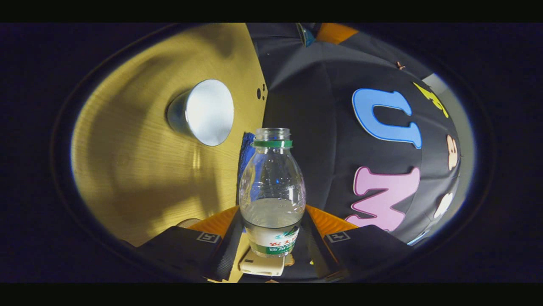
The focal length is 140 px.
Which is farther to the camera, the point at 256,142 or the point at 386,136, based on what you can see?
the point at 386,136

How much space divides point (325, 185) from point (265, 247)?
0.428 meters

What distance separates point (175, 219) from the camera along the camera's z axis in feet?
0.387

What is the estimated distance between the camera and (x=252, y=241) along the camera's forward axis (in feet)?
0.419

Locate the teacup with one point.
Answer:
[202,112]

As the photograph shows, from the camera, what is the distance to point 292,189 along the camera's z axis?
11.1cm

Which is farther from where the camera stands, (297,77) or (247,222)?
(297,77)

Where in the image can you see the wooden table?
[127, 170]

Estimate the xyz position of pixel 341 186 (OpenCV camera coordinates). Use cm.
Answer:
(27.3, 8.4, 46.2)

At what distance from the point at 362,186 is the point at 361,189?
1.4cm

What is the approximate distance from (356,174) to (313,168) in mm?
174

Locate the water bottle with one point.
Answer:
[272, 191]

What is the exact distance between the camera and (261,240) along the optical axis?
0.118m

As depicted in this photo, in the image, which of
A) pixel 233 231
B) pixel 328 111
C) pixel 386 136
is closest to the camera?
pixel 233 231

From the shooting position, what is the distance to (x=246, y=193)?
0.116 meters

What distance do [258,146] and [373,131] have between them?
0.562 metres

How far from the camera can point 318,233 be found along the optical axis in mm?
88

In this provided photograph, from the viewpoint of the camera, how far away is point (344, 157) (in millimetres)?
479

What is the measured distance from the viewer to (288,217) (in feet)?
0.366

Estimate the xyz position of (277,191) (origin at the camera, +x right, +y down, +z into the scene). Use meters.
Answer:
(0.008, 0.022, 0.108)
